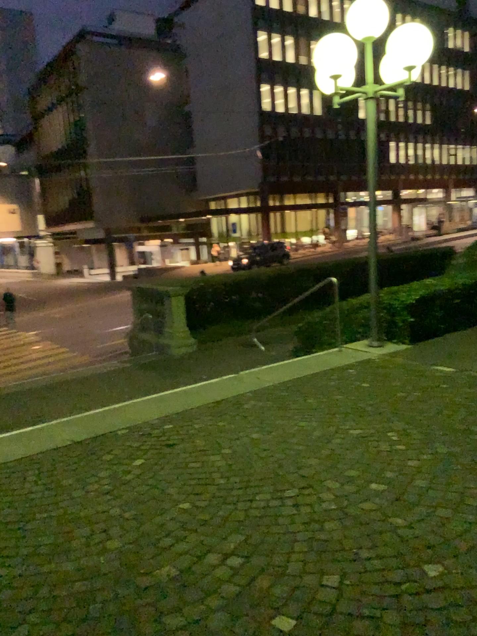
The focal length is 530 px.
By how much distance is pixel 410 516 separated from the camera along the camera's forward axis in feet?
9.49

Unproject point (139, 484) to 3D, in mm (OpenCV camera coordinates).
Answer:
(-652, 1150, 3514)

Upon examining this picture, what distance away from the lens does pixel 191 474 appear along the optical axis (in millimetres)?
3604

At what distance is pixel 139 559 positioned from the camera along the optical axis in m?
2.67

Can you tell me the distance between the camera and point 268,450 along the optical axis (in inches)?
155

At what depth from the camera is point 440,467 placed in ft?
11.3

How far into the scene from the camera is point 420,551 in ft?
8.47

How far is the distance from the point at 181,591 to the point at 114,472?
1.48 metres

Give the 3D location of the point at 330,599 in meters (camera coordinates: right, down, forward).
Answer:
(0.40, 1.25, 2.30)

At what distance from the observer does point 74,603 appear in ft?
7.76

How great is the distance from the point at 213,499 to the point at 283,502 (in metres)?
0.43

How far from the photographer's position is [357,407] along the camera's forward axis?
4.73 metres

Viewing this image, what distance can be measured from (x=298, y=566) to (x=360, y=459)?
1.26 meters

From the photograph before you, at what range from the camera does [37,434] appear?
15.0ft

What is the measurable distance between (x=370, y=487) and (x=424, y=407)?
1.56 metres

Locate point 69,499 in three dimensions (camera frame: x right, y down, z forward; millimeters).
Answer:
(-1070, 1200, 3377)
